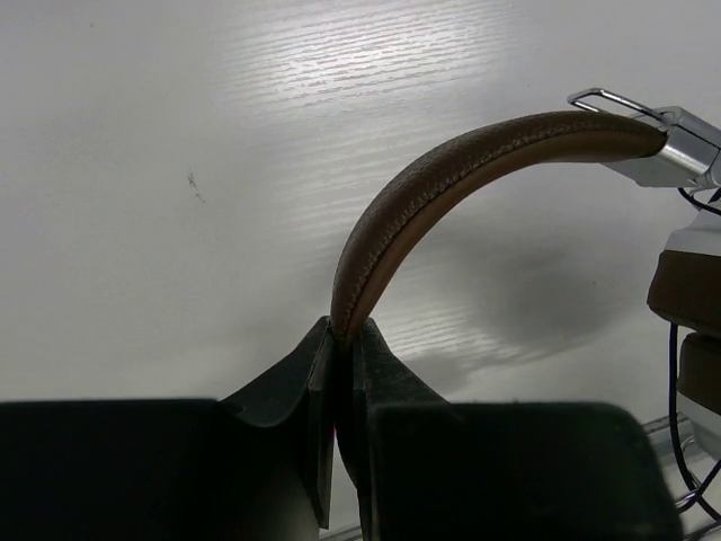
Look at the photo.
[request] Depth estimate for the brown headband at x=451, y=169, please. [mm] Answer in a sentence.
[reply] Measured from the camera, the brown headband at x=451, y=169 is 114 mm away.
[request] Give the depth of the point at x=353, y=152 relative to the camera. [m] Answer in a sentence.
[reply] Seen from the camera, the point at x=353, y=152 lies at a depth of 0.206 m.
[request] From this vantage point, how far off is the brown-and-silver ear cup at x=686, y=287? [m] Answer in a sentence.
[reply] Seen from the camera, the brown-and-silver ear cup at x=686, y=287 lies at a depth of 0.154 m.
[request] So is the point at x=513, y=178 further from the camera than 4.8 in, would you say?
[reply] Yes
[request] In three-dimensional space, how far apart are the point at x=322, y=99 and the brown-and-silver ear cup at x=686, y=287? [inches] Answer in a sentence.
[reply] The direct distance between the point at x=322, y=99 and the brown-and-silver ear cup at x=686, y=287 works out to 6.5 in.
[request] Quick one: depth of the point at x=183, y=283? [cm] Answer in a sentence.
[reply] The point at x=183, y=283 lies at roughly 19.9 cm from the camera.
